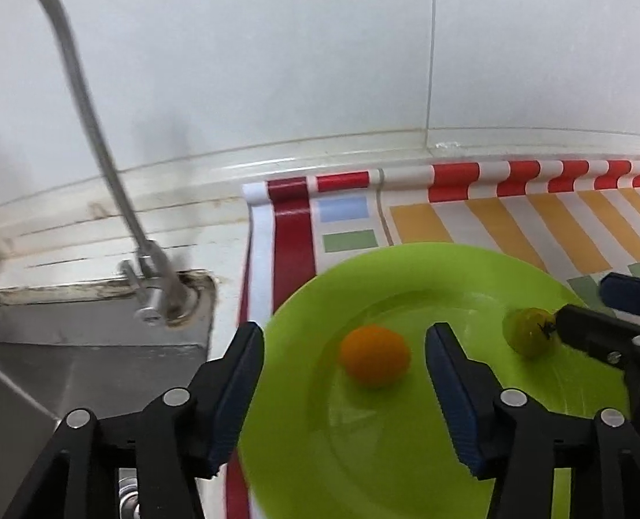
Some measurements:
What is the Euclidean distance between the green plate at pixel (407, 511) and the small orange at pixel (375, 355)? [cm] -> 8.2
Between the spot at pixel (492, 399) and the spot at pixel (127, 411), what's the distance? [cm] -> 23.1
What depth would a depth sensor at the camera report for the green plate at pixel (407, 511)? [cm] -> 13.2
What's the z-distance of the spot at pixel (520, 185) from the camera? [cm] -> 29.6
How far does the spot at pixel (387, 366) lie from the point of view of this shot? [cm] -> 17.1
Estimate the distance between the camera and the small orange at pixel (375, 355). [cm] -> 17.1
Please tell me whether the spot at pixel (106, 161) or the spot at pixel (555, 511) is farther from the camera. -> spot at pixel (106, 161)
